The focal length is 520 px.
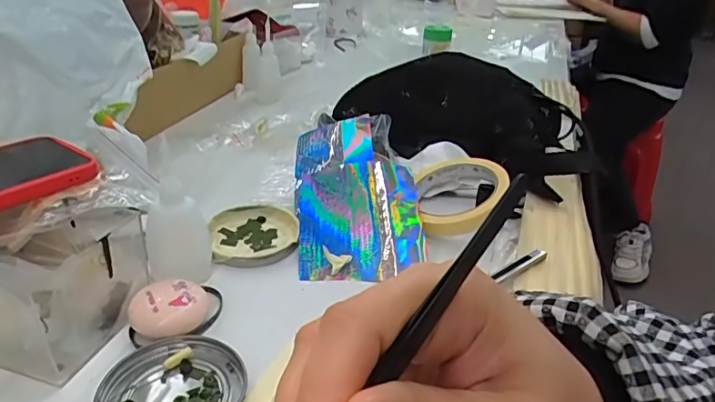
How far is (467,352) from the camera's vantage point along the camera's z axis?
0.15 m

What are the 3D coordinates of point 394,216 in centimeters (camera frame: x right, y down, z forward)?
(3.1, 1.3, 43.7)

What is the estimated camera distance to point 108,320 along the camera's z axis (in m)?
0.33

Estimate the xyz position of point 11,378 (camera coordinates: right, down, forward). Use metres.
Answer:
(-0.202, 0.104, 0.301)

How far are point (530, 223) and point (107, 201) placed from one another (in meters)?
0.35

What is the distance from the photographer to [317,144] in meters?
0.51

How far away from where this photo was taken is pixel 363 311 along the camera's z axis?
0.435ft

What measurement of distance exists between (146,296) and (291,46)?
0.65 meters

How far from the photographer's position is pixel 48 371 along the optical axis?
0.962 feet

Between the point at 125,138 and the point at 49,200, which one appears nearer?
the point at 49,200

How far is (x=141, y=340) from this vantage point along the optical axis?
32.6 cm

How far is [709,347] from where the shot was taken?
257 mm

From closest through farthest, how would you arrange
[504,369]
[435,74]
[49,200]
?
[504,369] → [49,200] → [435,74]

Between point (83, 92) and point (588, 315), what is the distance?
1.470 ft

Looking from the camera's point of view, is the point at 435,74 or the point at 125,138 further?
the point at 435,74

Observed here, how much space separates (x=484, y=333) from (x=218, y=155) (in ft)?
1.60

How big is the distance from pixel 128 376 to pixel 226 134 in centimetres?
38.2

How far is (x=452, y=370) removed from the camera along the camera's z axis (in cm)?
15.2

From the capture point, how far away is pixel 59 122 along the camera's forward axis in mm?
451

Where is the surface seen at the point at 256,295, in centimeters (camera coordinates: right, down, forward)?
(-7.5, 6.9, 37.9)

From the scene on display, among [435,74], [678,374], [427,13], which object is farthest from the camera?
[427,13]

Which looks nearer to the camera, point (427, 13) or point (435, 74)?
point (435, 74)

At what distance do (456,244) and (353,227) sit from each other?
0.09m
